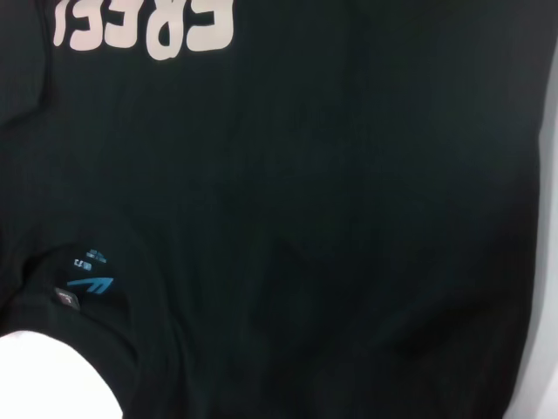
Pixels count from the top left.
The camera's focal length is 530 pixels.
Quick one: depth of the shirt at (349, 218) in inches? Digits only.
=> 9.1
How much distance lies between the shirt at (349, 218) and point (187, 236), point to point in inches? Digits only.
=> 3.9
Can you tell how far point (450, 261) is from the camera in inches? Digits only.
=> 8.0
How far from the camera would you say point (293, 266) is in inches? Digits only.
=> 9.6
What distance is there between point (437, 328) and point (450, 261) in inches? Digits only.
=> 1.0
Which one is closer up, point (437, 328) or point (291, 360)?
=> point (437, 328)
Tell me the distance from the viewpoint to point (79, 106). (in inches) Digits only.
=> 14.1
